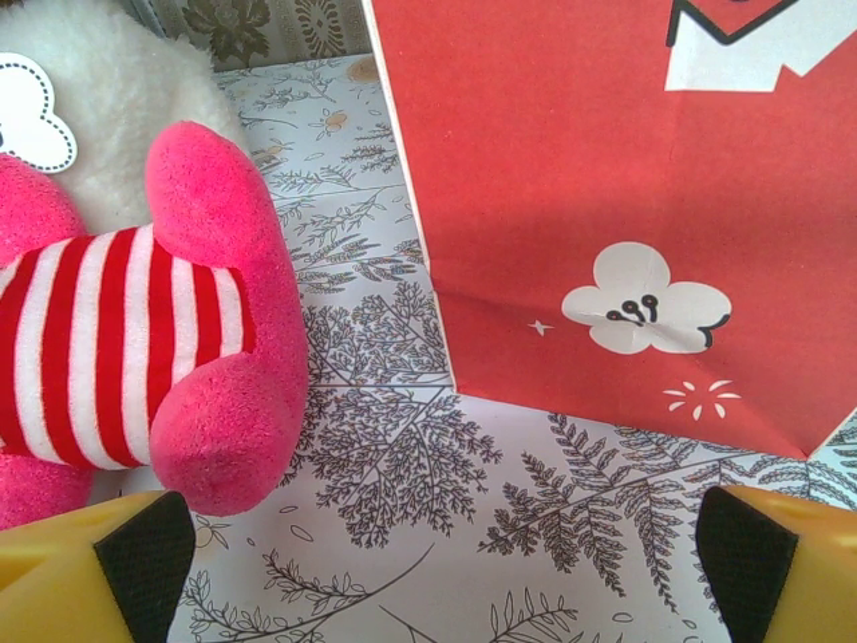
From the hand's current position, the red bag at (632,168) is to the right.
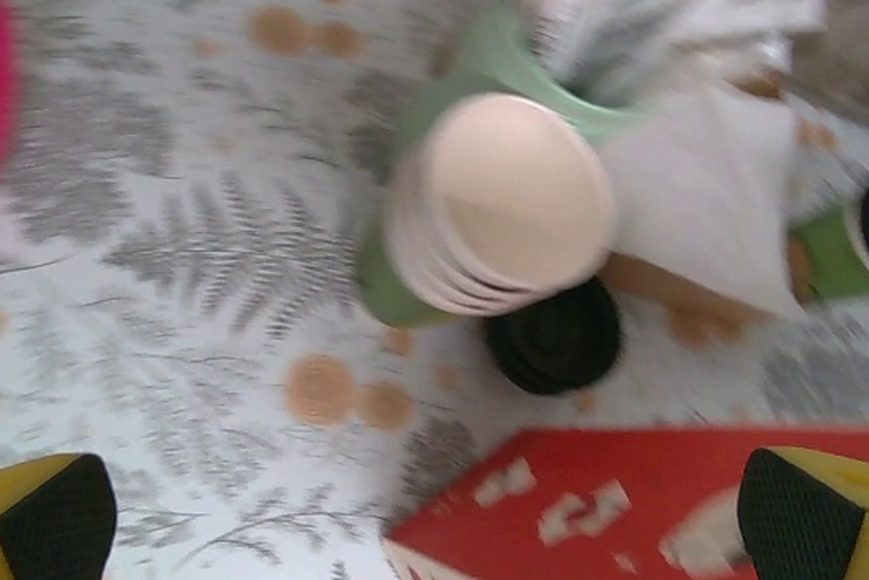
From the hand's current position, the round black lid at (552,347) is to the right.
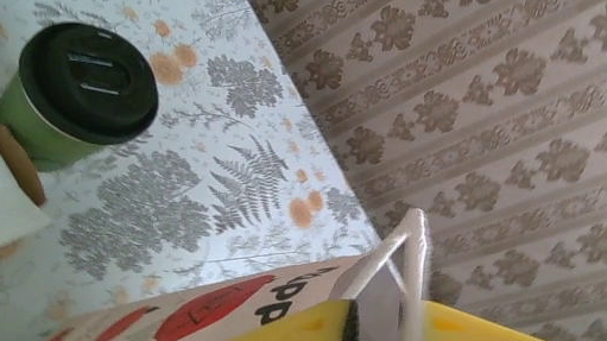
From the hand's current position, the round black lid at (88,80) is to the left.
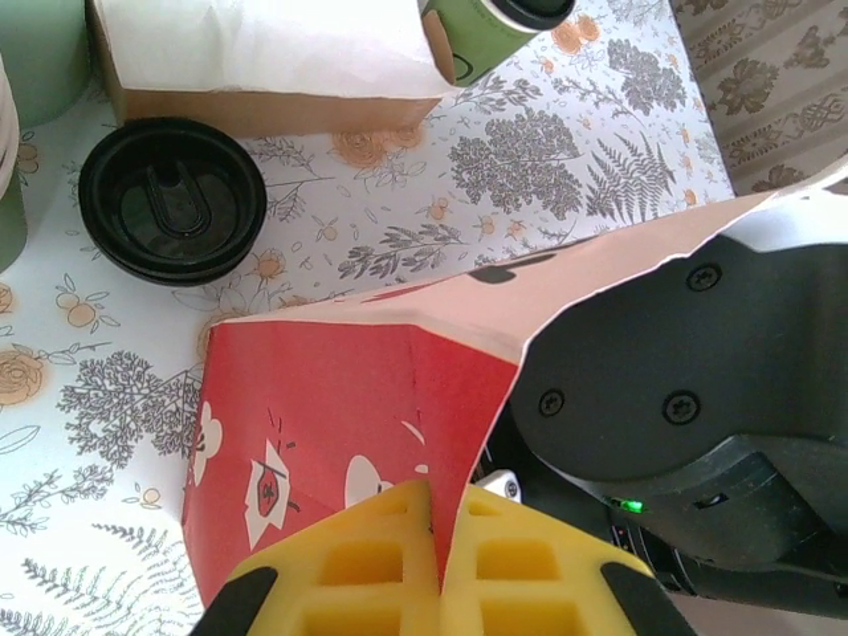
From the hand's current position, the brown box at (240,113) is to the left.
